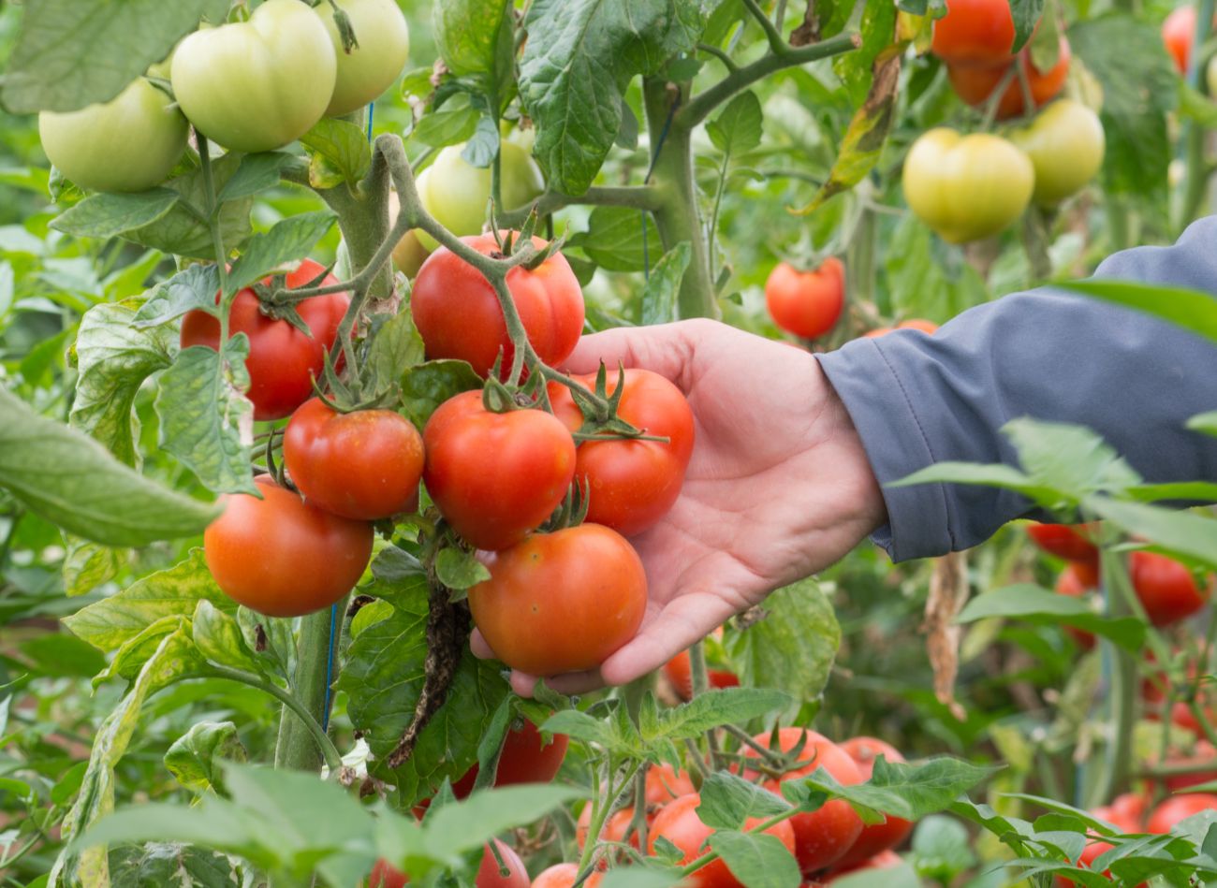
What is the depth value of the yellowish-green tomato at 117,140? About 752mm.
Can you tell me whether the branch at 762,73 or the point at 405,646 is closer to the camera? The point at 405,646.
More than 700mm between the camera and the green leaf at 1053,612? Return a boolean. True
